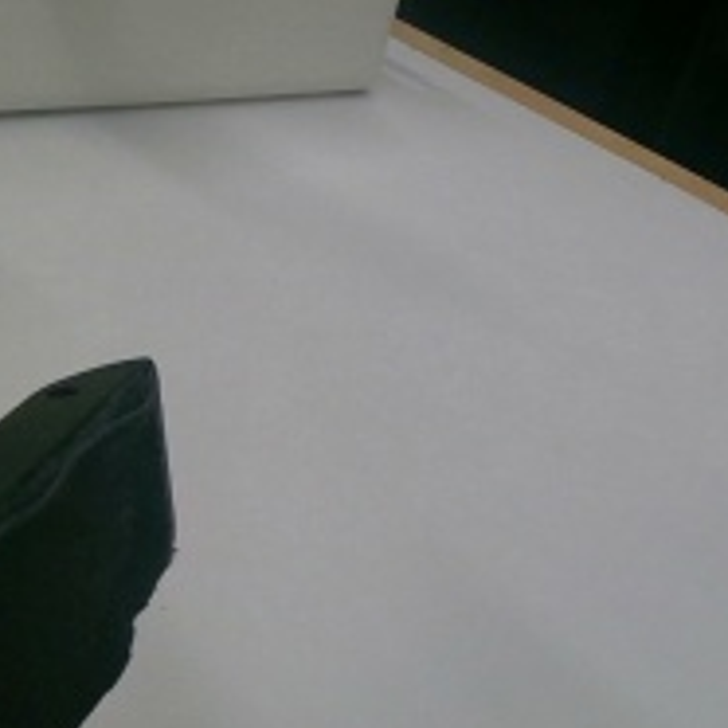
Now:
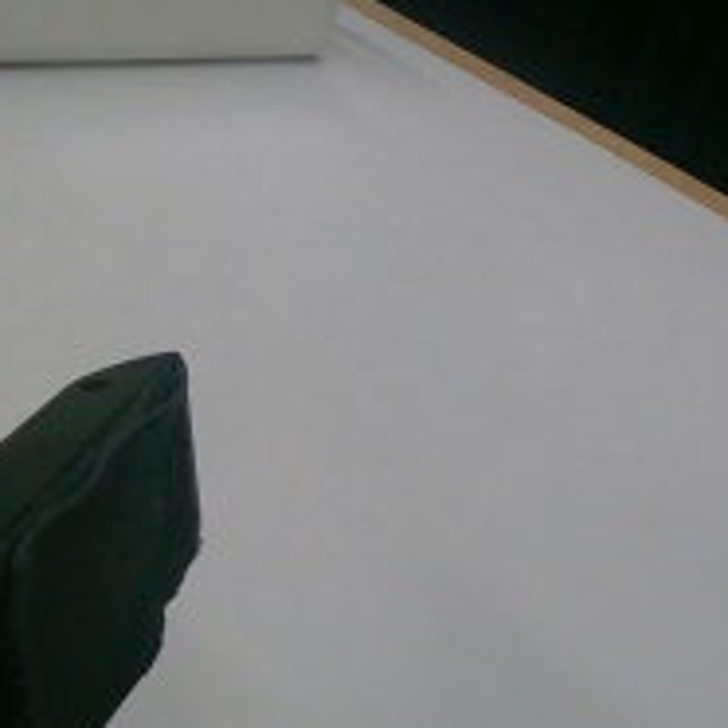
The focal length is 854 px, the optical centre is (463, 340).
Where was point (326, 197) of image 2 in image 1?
[379, 229]
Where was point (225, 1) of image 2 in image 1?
[278, 41]
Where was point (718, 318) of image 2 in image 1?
out of view
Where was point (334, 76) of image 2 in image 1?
[383, 108]
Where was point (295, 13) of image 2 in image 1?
[345, 50]
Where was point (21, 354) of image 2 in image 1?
hidden
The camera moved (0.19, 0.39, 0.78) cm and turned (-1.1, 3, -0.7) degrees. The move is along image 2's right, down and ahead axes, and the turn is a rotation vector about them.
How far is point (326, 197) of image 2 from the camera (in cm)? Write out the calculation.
In image 1: (379, 229)
Lens distortion: small
Without the rotation = (379, 229) rotated by (1.1, -3, 0.7) degrees = (335, 210)
Parallax in y = 210 - 197 = 13 px
Pixels from centre = 210 - 340 = -130 px
Depth = (focal length * move down - pixels from centre * move ahead) / parallax = (854 * 0.39 - (-130) * 0.78) / 13 = (333.06 - (-101.4)) / 13 = 434.46 / 13 = 33.4 cm
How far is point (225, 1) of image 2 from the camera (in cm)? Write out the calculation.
In image 1: (278, 41)
Lens distortion: small
Without the rotation = (278, 41) rotated by (1.1, -3, 0.7) degrees = (233, 16)
Parallax in y = 16 - 1 = 15 px
Pixels from centre = 16 - 340 = -324 px
Depth = (focal length * move down - pixels from centre * move ahead) / parallax = (854 * 0.39 - (-324) * 0.78) / 15 = (333.06 - (-252.72)) / 15 = 585.78 / 15 = 39.1 cm
